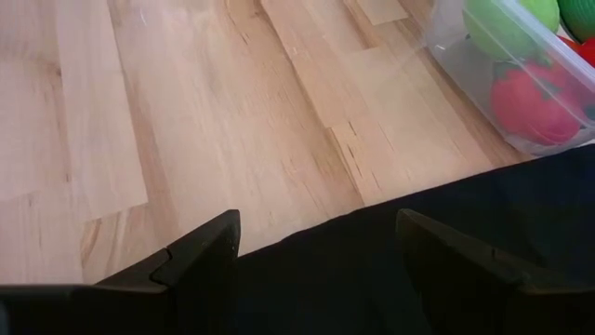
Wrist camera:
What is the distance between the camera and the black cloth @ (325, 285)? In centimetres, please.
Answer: 17.9 centimetres.
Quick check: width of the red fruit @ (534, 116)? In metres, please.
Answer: 0.055 metres.
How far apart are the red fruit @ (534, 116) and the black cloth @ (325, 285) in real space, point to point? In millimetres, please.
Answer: 181 millimetres.
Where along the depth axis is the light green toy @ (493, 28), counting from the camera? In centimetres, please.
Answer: 19.9 centimetres.
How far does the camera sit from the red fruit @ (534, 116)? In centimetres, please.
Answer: 20.5 centimetres.
